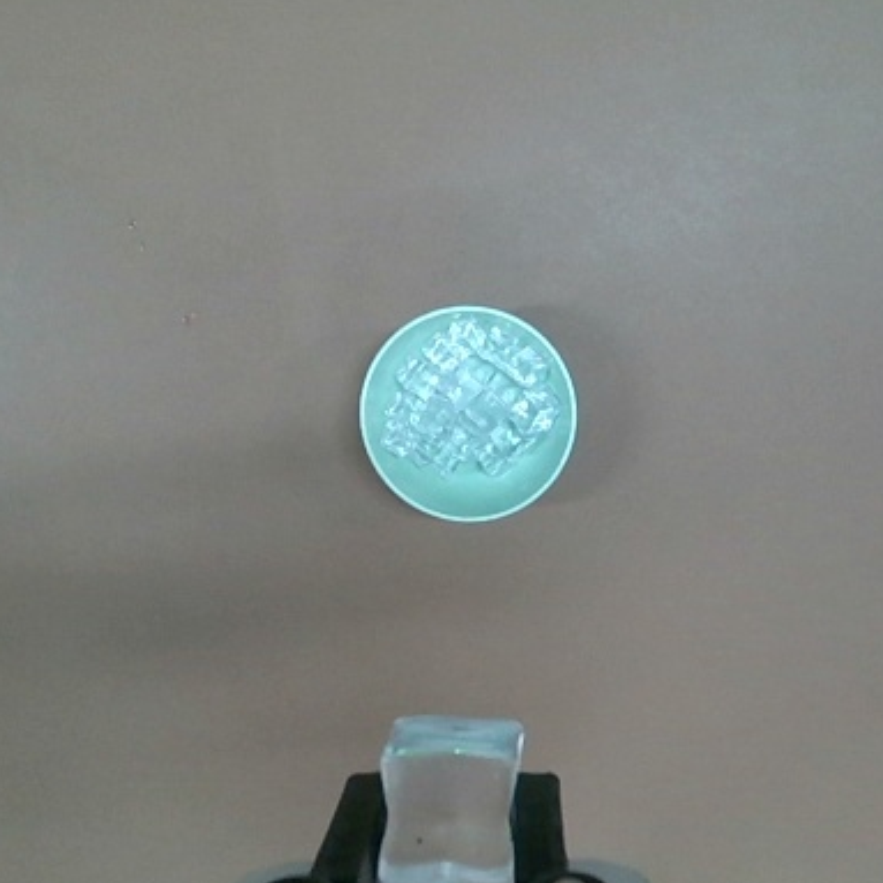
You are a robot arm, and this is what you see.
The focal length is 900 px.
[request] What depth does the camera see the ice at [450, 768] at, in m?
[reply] Looks like 0.154 metres.
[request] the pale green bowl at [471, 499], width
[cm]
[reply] It measures about 13.4 centimetres.
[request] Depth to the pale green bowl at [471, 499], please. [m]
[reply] Approximately 0.577 metres.
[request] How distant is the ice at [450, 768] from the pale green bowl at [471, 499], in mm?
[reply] Estimated: 426 millimetres.
